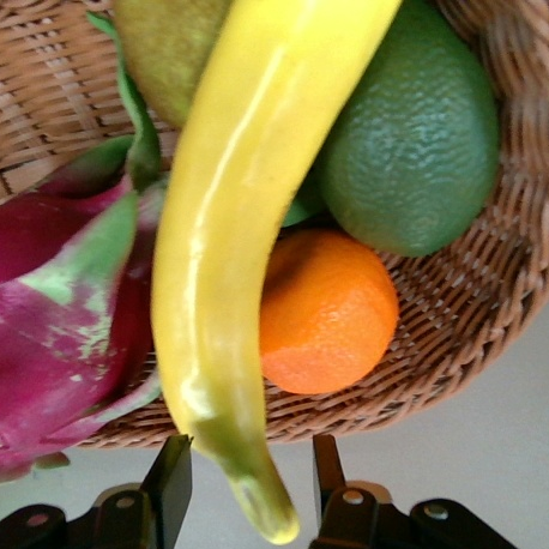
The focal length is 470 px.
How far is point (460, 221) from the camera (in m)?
0.15
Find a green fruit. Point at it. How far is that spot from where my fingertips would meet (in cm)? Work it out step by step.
Where the fingertips would meet: at (250, 458), depth: about 16.4 cm
Green fruit: at (406, 161), depth: about 14.0 cm
Forward = object depth - fingertip depth = 14.0 - 16.4 = -2.4 cm
Right of the fingertips: about 4.9 cm
Down from the fingertips: about -9.9 cm
Straight-line distance = sqrt(forward^2 + right^2 + down^2) = sqrt((-2.4)^2 + 4.9^2 + (-9.9)^2) = 11.3 cm
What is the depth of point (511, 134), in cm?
16.0
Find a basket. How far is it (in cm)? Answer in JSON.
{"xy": [5, 83], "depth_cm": 20.8}
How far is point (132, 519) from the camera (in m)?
0.11
